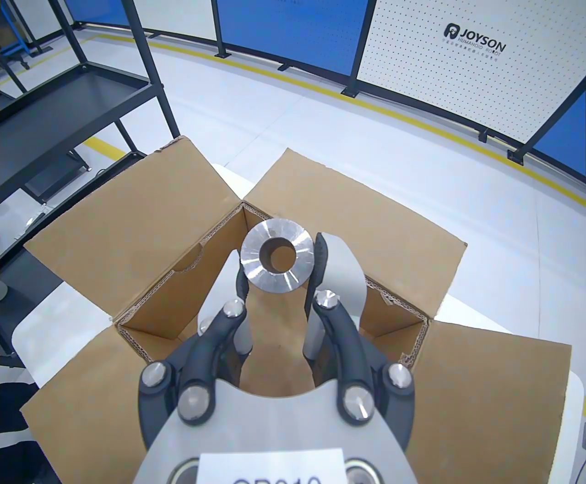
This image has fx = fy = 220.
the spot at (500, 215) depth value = 53.1 in.
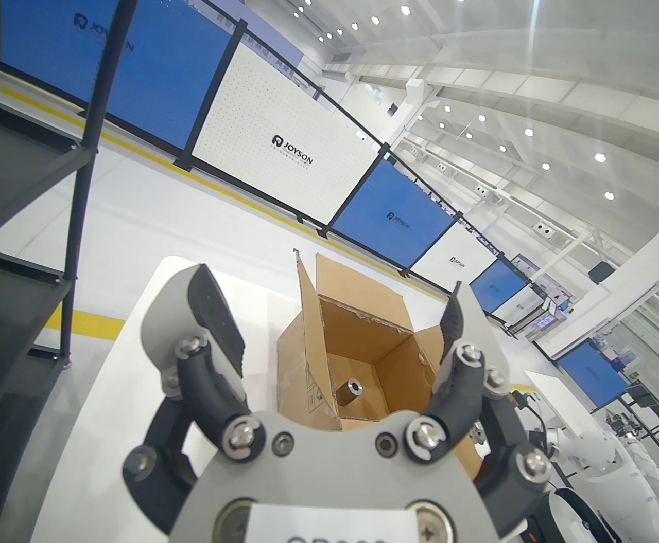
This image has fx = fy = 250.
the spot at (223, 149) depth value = 80.7 in.
